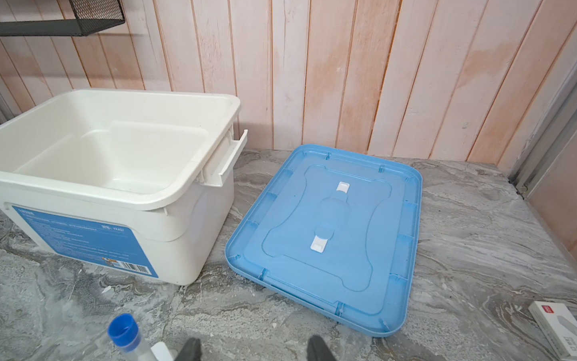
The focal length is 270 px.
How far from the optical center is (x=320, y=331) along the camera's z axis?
0.32 metres

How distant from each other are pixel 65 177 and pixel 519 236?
2.397 ft

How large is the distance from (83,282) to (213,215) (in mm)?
209

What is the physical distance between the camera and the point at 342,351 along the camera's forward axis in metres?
0.30

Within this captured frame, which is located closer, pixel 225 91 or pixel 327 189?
pixel 327 189

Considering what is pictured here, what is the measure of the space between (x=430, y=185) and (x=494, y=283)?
189mm

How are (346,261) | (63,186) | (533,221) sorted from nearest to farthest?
(63,186), (346,261), (533,221)

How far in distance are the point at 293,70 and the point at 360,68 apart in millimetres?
122

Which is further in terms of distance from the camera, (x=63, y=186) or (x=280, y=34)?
(x=280, y=34)

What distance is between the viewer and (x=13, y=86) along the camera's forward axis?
1.952 ft

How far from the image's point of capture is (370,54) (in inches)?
19.90

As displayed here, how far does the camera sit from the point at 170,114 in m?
0.43

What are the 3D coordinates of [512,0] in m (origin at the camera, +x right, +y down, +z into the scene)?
(0.318, -0.241, 0.453)

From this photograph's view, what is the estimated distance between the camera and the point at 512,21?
0.47m

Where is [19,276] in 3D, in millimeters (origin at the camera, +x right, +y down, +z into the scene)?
(-405, 135, 345)

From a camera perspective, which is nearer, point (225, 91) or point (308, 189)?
point (308, 189)

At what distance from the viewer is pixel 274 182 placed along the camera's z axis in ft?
1.67

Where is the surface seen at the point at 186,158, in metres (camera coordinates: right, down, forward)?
(-0.183, -0.036, 0.459)

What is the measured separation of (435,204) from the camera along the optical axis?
0.49m

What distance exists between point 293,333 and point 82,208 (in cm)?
27.2

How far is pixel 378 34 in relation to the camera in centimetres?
48.9

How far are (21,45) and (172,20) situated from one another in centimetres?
37.8

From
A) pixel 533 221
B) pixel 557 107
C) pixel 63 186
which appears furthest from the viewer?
pixel 557 107
